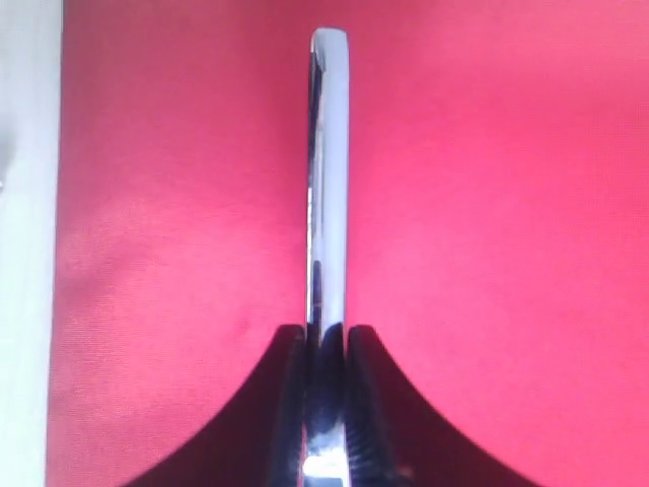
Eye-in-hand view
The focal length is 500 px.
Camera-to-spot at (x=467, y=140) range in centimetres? roughly 15.6 centimetres
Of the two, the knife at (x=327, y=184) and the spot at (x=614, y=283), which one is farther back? the spot at (x=614, y=283)
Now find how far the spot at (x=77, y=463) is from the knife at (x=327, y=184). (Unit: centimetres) roughly 11.5 centimetres
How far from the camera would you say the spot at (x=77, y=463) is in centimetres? roughly 14.9 centimetres
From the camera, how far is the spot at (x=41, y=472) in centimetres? roughly 14.7 centimetres
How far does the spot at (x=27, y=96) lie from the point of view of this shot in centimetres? roughly 15.3 centimetres
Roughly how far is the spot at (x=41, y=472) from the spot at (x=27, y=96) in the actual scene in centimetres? roughly 11.1 centimetres
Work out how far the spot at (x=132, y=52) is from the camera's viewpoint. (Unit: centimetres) roughly 15.5 centimetres
